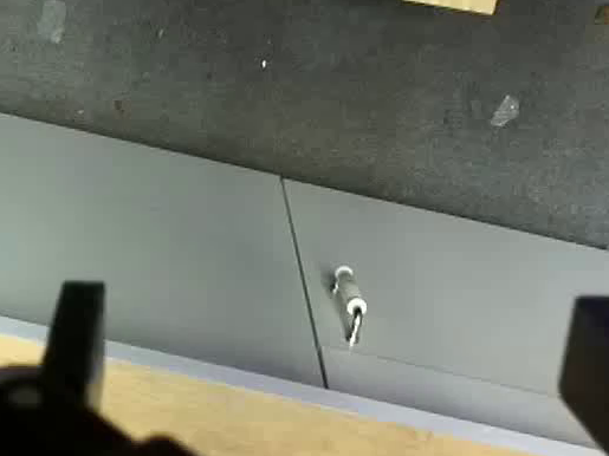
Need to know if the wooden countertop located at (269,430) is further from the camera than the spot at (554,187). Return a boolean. False
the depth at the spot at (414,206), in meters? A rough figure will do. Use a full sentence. Measured from the camera, the spot at (414,206) is 1.51 meters away.
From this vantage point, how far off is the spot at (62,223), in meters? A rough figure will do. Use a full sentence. From the viewpoint of this photo, the spot at (62,223) is 0.87 meters away.
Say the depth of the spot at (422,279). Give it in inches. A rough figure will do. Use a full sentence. The depth of the spot at (422,279) is 41 inches.
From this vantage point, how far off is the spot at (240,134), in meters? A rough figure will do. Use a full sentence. From where the picture was taken, the spot at (240,134) is about 1.46 meters away.
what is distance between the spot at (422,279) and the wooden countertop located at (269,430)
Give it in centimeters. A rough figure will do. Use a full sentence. A string stretched from the spot at (422,279) to the wooden countertop located at (269,430) would measure 45 centimeters.
